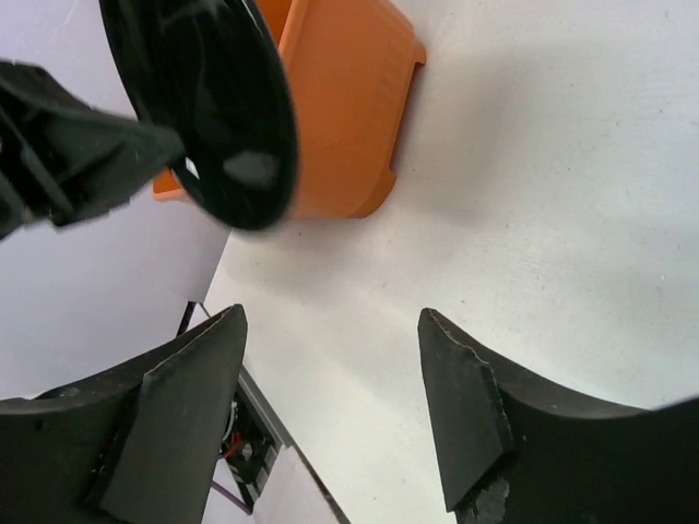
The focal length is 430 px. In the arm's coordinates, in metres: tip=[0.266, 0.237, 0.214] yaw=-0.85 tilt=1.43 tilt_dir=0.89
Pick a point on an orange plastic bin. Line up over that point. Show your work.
Orange plastic bin: pixel (351, 54)
Where the gripper would land: (583, 389)
Error right in the image ≈ -0.087 m
Error up in the image ≈ 0.298 m
Image right, in the arm's axes = (cos(yaw), sin(yaw)) = (cos(-0.85), sin(-0.85)) = (0.660, -0.751)
Image up, in the arm's axes = (-sin(yaw), cos(yaw)) = (0.751, 0.660)
Move = error right · image right + error up · image up = -0.087 · (0.660, -0.751) + 0.298 · (0.751, 0.660) = (0.166, 0.262) m
Target = tip + move = (0.266, 0.237) + (0.166, 0.262) = (0.432, 0.499) m
Length of the move = √(0.166² + 0.262²) = 0.310 m
Lined up before moving (within 0.02 m)? 0.310 ≥ 0.02, so no
